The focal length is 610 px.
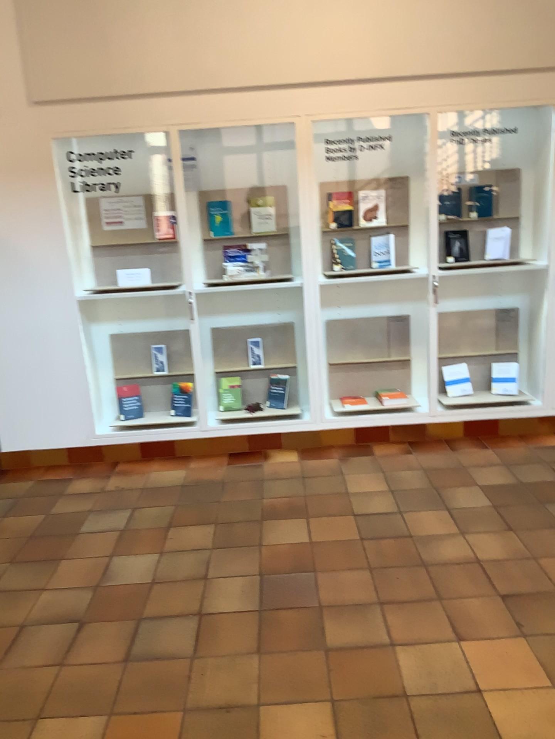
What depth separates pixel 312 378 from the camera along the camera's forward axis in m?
4.19

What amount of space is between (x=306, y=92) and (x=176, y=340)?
189 centimetres

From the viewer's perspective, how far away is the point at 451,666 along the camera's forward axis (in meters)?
2.16

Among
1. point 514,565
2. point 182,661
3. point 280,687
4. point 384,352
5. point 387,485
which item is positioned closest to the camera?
point 280,687

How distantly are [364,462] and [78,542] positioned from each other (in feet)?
5.91

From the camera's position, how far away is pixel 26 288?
13.1ft

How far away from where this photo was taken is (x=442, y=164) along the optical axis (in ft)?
13.8

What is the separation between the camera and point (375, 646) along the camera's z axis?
2.28m

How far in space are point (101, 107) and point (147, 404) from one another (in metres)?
2.02

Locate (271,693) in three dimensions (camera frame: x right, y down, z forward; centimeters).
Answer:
(-2, 114, 210)

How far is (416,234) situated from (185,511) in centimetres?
244

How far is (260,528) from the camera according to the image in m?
3.20

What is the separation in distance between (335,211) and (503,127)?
1253 mm

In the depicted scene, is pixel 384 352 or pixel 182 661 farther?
pixel 384 352

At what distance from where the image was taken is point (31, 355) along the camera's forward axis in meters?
4.09

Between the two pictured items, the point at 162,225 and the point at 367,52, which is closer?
the point at 367,52

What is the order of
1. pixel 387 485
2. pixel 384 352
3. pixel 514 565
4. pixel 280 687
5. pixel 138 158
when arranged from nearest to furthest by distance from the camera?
pixel 280 687 < pixel 514 565 < pixel 387 485 < pixel 138 158 < pixel 384 352

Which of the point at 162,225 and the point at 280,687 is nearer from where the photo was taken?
the point at 280,687

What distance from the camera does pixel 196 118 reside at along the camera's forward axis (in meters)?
3.72

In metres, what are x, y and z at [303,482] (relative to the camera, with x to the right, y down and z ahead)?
(0.17, 0.74, 3.74)

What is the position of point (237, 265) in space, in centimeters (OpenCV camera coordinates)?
(-26, -64, 411)

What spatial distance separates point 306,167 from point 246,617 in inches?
105

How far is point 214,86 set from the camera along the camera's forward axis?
3.67 metres
